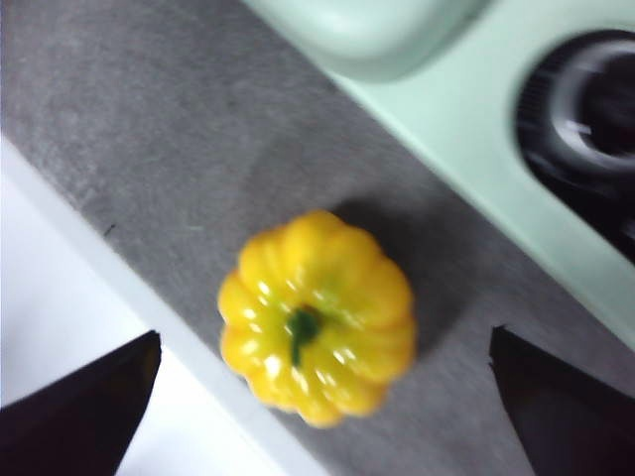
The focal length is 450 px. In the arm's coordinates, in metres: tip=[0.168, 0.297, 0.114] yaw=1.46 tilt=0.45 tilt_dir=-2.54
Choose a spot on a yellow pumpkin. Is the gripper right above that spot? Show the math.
Yellow pumpkin: pixel (317, 316)
Where the gripper would land: (363, 313)
Error right in the picture ≈ -0.018 m
Error up in the picture ≈ -0.003 m
Picture right, in the arm's axes = (cos(yaw), sin(yaw)) = (cos(1.46), sin(1.46)) = (0.111, 0.994)
Picture up, in the arm's axes = (-sin(yaw), cos(yaw)) = (-0.994, 0.111)
Move = error right · picture right + error up · picture up = -0.018 · (0.111, 0.994) + (-0.003) · (-0.994, 0.111) = (0.001, -0.018) m
Target = tip + move = (0.168, 0.297) + (0.001, -0.018) = (0.169, 0.279) m
Distance to move = √(0.001² + (-0.018)²) = 0.018 m
Lined up (within 0.02 m)? 0.018 < 0.02, so yes
